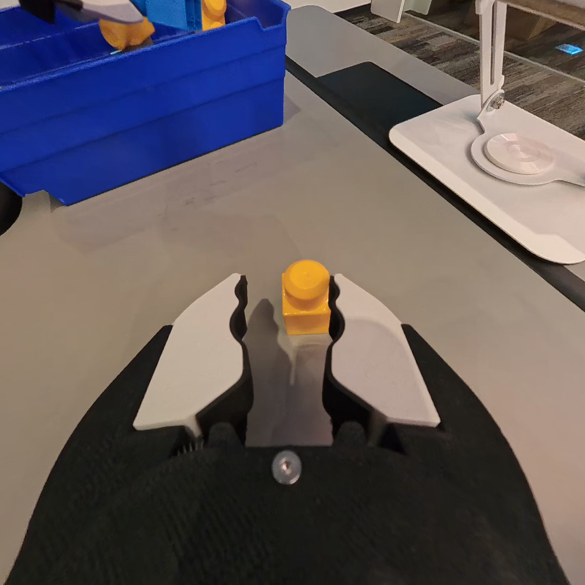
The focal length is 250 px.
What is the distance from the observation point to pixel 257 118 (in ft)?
0.960

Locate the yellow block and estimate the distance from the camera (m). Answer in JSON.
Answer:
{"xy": [305, 300], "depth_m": 0.145}

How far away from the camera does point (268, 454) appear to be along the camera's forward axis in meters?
0.052

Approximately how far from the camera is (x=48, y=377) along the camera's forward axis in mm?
181

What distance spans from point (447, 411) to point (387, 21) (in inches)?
141.30

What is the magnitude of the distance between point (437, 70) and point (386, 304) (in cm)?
39.3

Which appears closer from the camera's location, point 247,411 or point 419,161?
point 247,411

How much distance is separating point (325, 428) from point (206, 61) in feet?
1.029

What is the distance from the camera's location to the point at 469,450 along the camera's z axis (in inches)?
2.25

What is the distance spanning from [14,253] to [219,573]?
1.089 feet

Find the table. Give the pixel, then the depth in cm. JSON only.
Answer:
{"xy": [217, 237], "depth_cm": 23.6}

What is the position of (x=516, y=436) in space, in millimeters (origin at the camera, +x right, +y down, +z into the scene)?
(133, 86, 152)

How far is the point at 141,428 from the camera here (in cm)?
6.1

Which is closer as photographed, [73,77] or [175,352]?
[175,352]

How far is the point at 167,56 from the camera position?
8.15 inches

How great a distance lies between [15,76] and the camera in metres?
0.299

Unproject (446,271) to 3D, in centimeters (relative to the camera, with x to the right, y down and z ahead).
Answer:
(12.6, -1.7, 20.8)

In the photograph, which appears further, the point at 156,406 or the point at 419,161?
the point at 419,161

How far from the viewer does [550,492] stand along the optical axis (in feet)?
0.458
